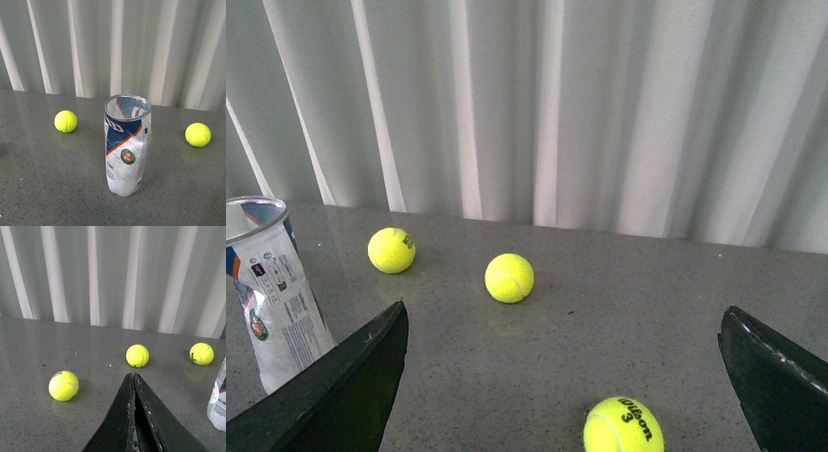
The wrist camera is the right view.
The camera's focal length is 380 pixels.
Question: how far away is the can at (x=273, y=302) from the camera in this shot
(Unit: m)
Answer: 0.306 meters

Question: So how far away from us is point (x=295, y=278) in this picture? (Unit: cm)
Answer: 31.9 centimeters

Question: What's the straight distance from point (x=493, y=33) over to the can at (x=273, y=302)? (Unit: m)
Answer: 0.467 meters

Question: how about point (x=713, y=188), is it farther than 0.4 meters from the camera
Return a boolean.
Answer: true

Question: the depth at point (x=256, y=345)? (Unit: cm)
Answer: 32.7 centimeters

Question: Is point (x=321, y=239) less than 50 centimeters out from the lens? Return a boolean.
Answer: false

